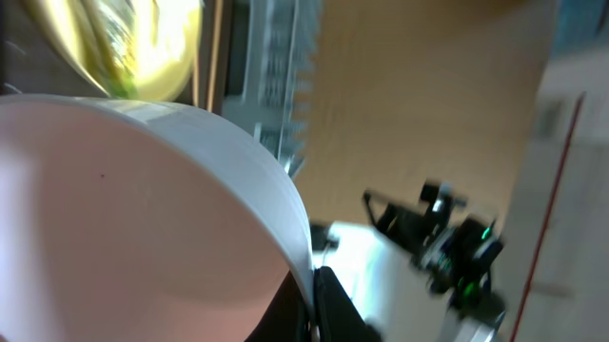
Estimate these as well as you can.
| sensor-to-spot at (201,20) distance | 38 centimetres |
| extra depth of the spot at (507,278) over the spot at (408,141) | 226 centimetres |
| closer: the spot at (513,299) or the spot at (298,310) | the spot at (298,310) |
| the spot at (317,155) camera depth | 105 centimetres |
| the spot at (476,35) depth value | 91 centimetres |
